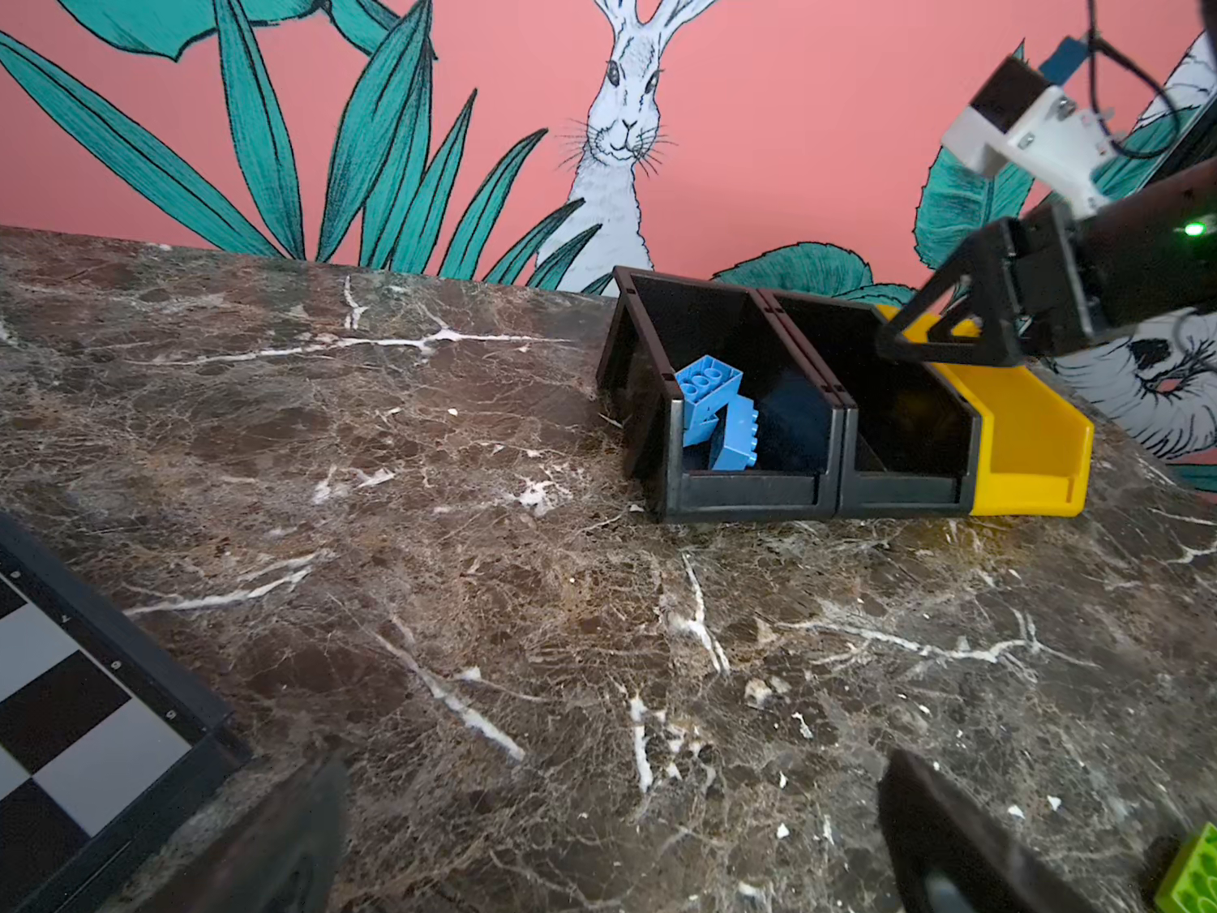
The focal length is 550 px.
If the robot grabbed the lime green studded plastic brick at (1214, 897) when it meant to grab the blue lego at (733, 447), did it err to the left or right?

right

Measuring horizontal pixel position from the image's left edge, is the blue lego at (733, 447) nearer to that edge than the lime green studded plastic brick at (1214, 897)?

yes

